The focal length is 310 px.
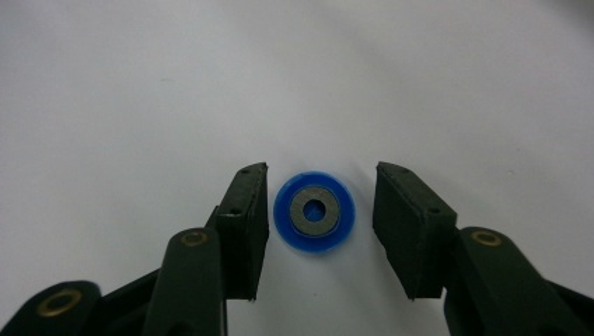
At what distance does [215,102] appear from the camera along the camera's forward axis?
12.9 centimetres

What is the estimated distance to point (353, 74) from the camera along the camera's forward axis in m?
0.126

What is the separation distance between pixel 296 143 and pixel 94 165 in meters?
0.085

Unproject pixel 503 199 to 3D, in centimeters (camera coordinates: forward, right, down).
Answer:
(10.9, 7.5, 1.1)

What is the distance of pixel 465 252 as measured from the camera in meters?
0.064

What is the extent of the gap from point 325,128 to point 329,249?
0.047 m

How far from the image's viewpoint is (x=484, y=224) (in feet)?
0.354

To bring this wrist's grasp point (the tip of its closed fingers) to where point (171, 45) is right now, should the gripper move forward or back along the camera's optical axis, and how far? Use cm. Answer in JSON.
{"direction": "forward", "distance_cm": 2.5}

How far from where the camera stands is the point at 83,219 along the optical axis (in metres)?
0.123

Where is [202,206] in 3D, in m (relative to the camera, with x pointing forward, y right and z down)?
(0.119, -0.037, 0.015)

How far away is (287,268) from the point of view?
11.1cm

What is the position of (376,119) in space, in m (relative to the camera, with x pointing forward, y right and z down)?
(0.120, 0.032, -0.019)

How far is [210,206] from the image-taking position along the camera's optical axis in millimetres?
119

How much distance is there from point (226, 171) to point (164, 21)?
7.9cm

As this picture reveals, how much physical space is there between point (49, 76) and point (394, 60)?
0.155 meters

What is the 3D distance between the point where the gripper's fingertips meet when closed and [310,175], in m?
0.005

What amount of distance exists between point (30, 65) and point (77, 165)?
0.059 metres

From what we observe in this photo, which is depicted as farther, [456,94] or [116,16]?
[116,16]

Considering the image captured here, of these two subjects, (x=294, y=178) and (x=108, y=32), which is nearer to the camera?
(x=294, y=178)

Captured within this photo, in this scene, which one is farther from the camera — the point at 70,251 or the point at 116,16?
the point at 116,16

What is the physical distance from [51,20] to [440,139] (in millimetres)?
187

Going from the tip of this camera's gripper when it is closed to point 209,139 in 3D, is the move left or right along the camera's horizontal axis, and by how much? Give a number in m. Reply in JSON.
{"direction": "left", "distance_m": 0.045}

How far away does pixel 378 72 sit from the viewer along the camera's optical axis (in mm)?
125

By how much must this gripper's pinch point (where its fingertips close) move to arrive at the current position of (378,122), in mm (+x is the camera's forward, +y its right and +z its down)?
(8, 24, -24)

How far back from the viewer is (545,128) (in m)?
0.114
